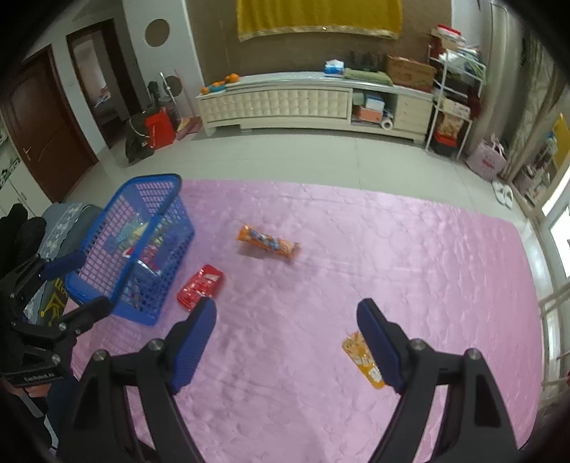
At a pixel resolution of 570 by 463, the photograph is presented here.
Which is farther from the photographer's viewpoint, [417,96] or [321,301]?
[417,96]

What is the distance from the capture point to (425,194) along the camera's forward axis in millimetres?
994

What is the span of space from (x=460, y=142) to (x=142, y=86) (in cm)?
368.0

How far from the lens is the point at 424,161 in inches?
45.60

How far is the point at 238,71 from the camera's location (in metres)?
1.356

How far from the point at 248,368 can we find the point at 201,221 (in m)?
0.292

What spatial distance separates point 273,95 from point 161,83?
1173 millimetres

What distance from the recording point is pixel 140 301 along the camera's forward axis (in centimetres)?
25.9

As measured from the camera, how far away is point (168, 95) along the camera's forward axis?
145.0 cm

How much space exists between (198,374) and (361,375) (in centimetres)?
22.4

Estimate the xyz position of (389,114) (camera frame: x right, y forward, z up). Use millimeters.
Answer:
(707, 1179, 874)

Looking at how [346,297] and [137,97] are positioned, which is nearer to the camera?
[346,297]

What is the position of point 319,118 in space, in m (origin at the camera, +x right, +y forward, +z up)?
(0.232, 1.307, 0.854)

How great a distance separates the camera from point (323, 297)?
30.7 cm

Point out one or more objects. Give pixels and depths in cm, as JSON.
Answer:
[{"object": "tiled floor", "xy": [285, 156], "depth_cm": 124.9}, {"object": "blue plastic basket", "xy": [103, 289], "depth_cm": 30.7}, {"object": "flat yellow-orange packet", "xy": [362, 358], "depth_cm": 24.8}, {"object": "orange tube-shaped packet", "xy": [267, 243], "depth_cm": 34.8}, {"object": "red packet", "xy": [200, 286], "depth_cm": 31.8}, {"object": "white shelf rack", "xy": [440, 93], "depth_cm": 88.3}]

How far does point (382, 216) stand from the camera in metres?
0.380

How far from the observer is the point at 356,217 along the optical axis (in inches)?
15.11

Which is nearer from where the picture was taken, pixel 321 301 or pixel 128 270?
pixel 128 270
